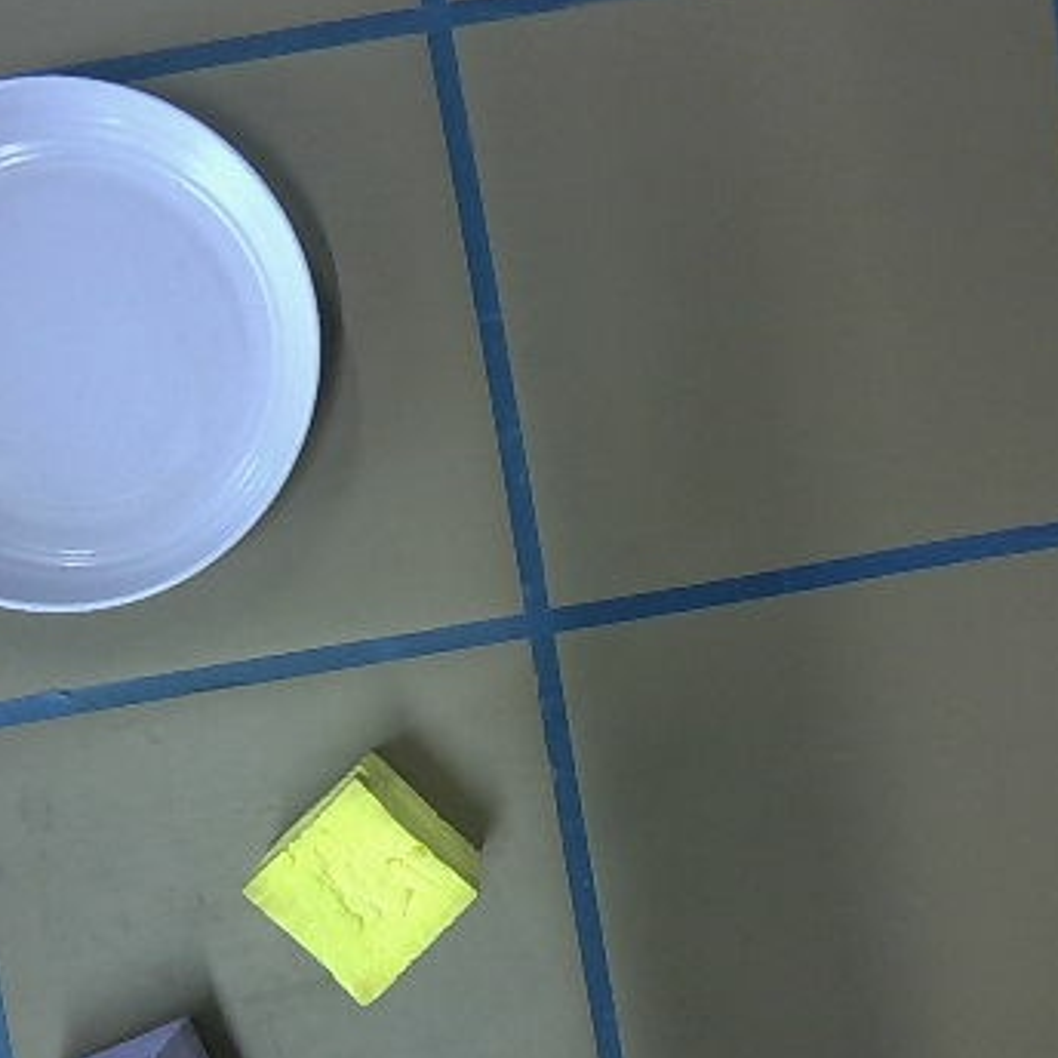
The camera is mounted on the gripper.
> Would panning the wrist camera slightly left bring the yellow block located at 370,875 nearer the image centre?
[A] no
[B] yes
B
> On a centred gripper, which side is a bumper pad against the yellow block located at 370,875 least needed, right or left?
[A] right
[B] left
A
